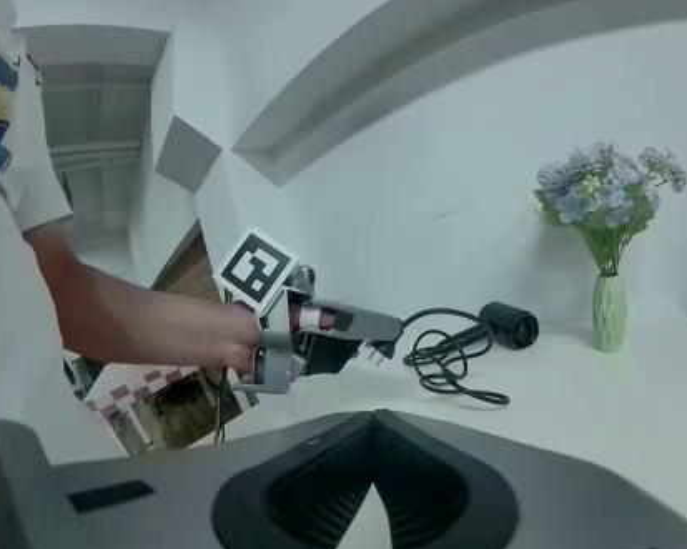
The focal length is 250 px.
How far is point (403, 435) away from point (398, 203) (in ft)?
2.077

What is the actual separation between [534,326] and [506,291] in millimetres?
131

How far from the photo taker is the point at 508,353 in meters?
0.401

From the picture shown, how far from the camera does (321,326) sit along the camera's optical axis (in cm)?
24.7

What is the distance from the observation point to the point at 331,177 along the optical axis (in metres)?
0.790

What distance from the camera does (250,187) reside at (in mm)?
922

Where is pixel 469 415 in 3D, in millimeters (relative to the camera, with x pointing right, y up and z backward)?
(171, -196, -291)

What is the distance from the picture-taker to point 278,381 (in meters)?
0.245

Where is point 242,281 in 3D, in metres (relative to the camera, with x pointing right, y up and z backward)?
(-0.096, -0.007, -0.234)

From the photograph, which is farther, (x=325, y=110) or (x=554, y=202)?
(x=325, y=110)

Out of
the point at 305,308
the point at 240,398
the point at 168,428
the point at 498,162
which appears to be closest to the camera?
the point at 305,308

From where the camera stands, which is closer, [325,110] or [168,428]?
[325,110]

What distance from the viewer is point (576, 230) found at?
0.376 meters

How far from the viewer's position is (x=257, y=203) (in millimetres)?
932

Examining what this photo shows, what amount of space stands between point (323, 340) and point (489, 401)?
25.4 cm

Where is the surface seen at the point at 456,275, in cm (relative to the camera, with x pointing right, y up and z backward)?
(27.7, 0.0, -57.7)

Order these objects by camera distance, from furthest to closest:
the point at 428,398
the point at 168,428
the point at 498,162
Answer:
the point at 168,428
the point at 498,162
the point at 428,398

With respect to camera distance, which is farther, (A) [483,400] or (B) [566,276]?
(B) [566,276]

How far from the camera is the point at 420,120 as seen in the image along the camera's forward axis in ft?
1.824

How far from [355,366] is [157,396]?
3.279 meters

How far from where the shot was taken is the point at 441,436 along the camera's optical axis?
76mm

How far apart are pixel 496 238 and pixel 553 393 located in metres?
0.350

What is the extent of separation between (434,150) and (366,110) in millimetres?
251
